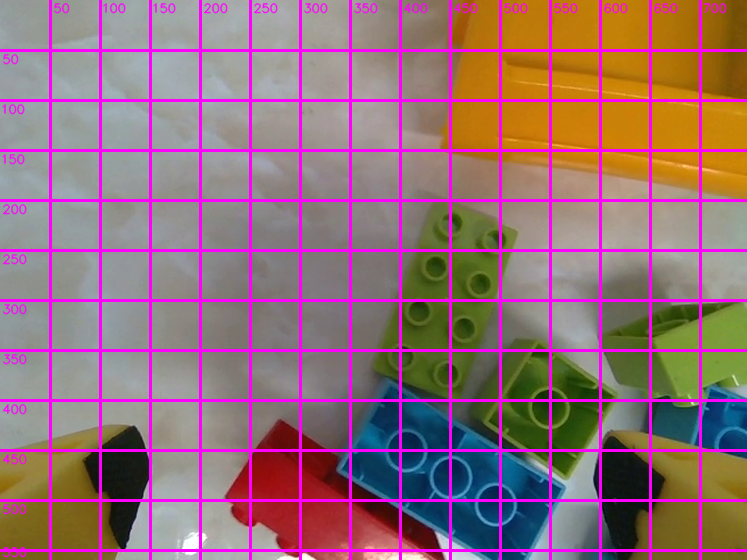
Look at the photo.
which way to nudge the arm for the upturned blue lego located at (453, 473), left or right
Right
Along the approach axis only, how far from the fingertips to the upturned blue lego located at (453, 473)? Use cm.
3.4 centimeters
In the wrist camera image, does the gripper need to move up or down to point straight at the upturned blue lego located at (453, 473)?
Down
